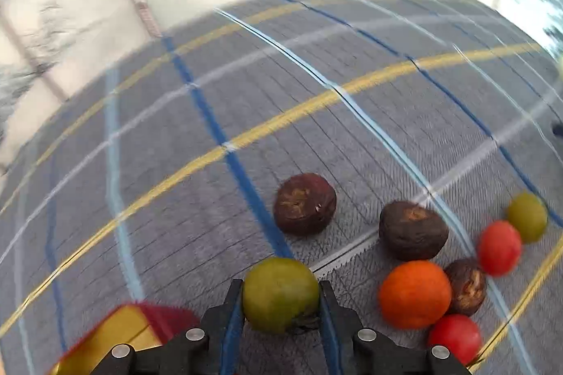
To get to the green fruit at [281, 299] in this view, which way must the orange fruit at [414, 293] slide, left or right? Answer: Left.
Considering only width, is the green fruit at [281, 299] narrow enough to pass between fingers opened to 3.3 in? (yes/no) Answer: Yes.
